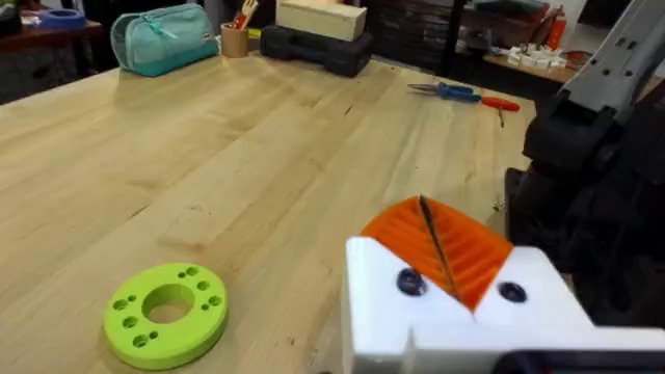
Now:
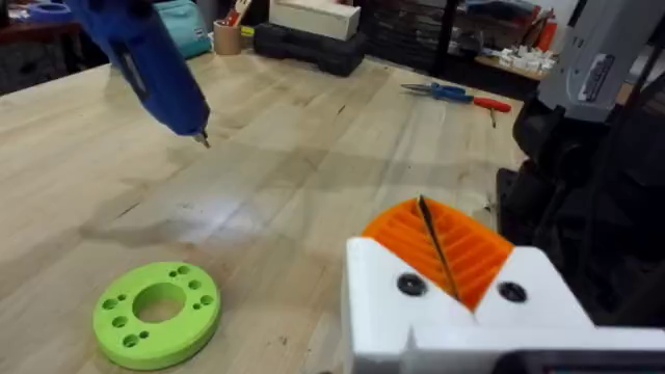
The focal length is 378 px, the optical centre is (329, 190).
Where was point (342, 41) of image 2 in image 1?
[348, 41]
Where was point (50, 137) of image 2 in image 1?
[61, 141]
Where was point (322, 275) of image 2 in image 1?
[329, 276]
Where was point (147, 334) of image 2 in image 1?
[156, 334]
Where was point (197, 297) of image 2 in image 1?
[206, 298]
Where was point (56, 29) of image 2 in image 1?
[68, 35]
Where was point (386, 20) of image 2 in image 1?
[392, 20]
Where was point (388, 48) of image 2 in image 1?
[395, 48]
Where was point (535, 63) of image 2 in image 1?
[544, 61]
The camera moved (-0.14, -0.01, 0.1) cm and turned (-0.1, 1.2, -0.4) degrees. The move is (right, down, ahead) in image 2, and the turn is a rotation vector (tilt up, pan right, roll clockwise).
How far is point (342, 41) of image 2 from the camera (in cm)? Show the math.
Same point in image 1: (348, 41)
Lens distortion: small
Corrected for the turn = (348, 41) rotated by (0.1, -1.2, 0.4) degrees = (341, 40)
Disparity in x = 341 − 342 = -1 px, too small to triangulate
Depth by eye ≈ 85.2 cm
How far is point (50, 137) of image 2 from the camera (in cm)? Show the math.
Same point in image 1: (61, 141)
Lens distortion: small
Corrected for the turn = (61, 141) rotated by (0.1, -1.2, 0.4) degrees = (49, 138)
Disparity in x = 49 − 50 = -1 px, too small to triangulate
Depth by eye ≈ 48.1 cm
